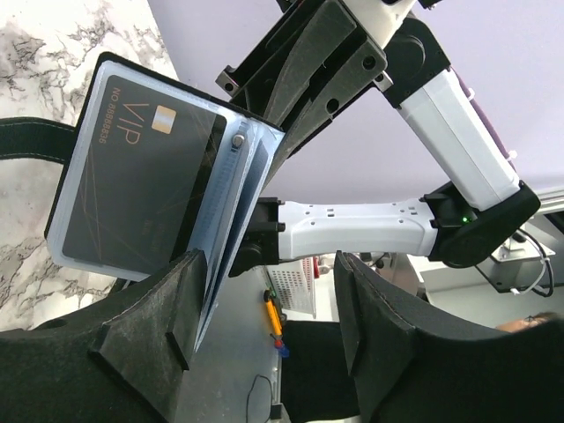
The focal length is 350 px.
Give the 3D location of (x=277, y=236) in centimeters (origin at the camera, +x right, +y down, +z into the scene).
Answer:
(-0.9, 2.5, 41.5)

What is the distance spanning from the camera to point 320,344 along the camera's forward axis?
0.996 meters

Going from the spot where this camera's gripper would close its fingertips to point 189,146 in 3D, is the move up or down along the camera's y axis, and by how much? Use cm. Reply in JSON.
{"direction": "up", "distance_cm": 5.0}

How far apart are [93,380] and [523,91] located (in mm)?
770

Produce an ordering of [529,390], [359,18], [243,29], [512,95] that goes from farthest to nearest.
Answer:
1. [512,95]
2. [243,29]
3. [359,18]
4. [529,390]

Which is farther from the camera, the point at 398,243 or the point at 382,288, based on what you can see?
the point at 398,243

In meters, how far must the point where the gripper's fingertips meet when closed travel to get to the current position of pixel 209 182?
0.048

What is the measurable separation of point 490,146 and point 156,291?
36.5 centimetres

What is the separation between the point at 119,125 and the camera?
148 mm

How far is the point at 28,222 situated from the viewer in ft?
0.841

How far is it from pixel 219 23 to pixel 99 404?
0.630 metres

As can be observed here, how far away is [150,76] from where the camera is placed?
0.148 m

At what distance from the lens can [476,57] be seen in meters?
0.592

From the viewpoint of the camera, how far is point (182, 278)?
0.115 metres

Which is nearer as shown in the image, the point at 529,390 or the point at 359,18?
the point at 529,390

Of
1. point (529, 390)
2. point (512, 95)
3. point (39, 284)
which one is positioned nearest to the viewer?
point (529, 390)

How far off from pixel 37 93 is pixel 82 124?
7.78 inches

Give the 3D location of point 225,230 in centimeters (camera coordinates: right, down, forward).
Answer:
(-2.7, 0.7, 15.7)

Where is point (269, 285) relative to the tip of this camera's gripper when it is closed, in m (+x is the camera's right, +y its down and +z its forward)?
(-0.036, 0.171, 0.798)

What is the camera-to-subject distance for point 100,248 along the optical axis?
156mm

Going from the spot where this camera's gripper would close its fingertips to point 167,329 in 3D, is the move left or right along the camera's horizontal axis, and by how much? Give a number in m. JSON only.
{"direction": "left", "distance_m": 0.028}

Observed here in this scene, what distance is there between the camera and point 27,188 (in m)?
0.262

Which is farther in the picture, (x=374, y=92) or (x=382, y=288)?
(x=374, y=92)

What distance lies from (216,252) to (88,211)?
0.059m

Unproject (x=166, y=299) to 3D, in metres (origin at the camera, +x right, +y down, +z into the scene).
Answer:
(-0.034, 0.024, 0.100)

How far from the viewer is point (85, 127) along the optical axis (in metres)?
0.147

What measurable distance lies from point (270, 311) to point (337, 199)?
0.332 m
